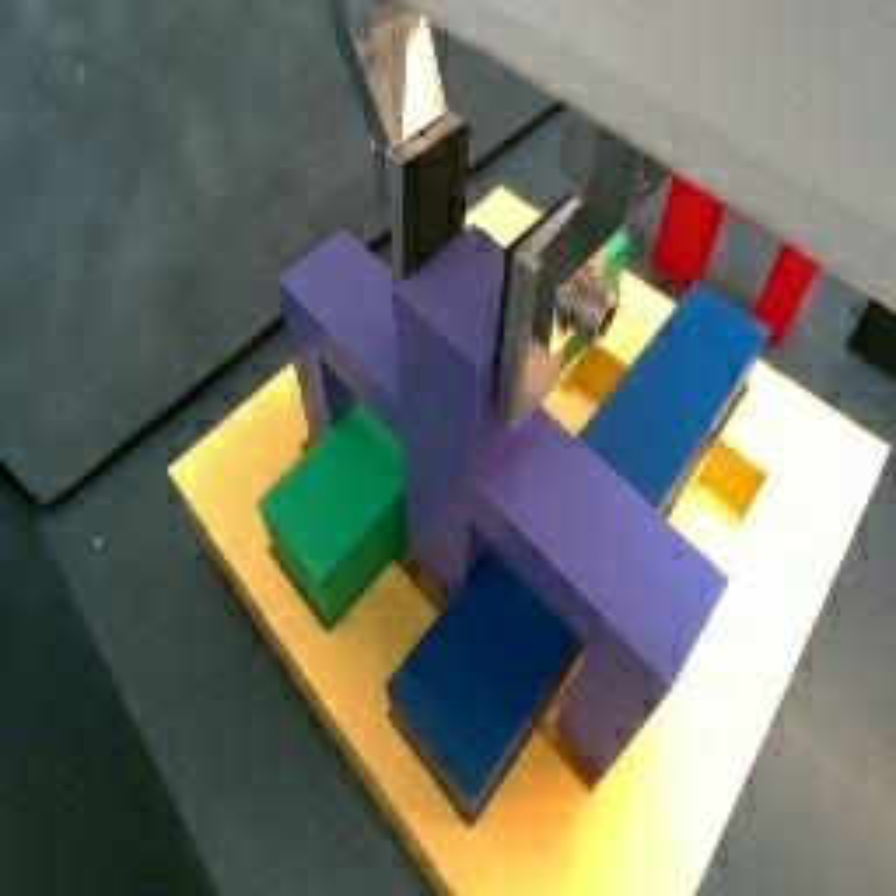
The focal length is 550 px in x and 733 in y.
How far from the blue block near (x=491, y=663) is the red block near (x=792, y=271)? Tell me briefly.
Around 10.9 in.

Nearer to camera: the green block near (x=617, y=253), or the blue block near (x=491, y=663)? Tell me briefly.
The blue block.

